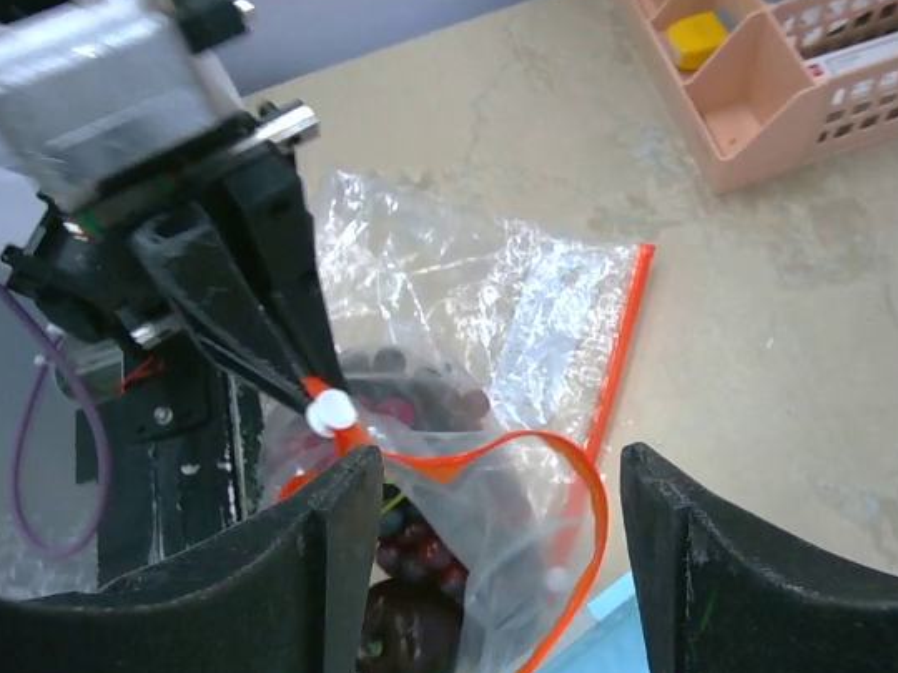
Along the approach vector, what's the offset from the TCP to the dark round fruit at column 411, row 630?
2.9 cm
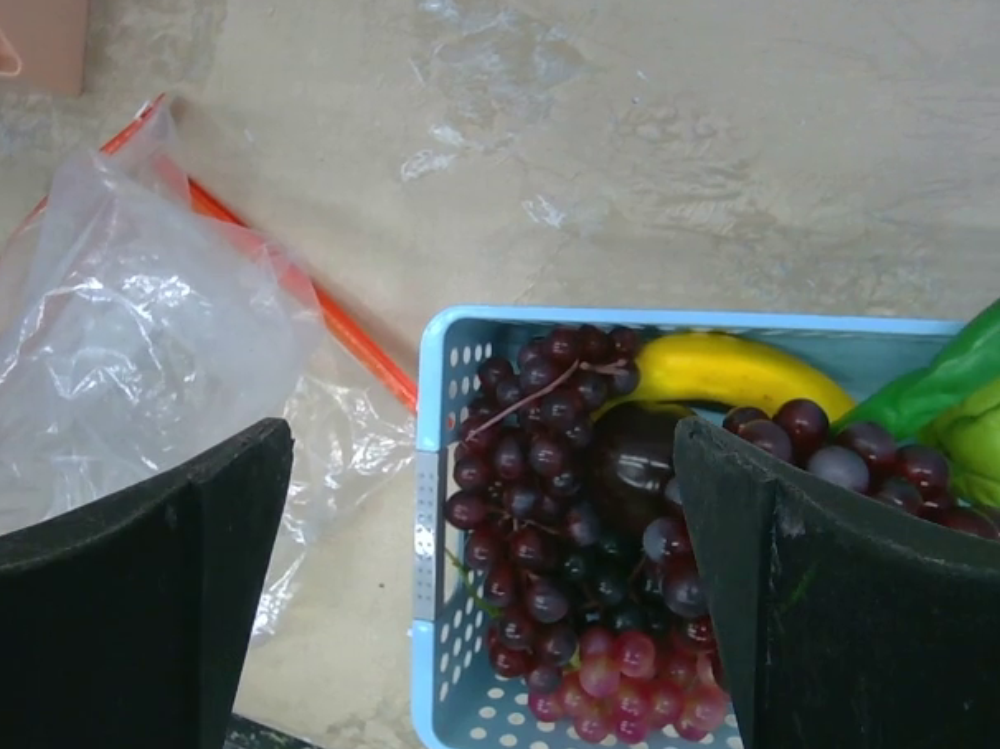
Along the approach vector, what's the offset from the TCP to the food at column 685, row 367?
10.5 cm
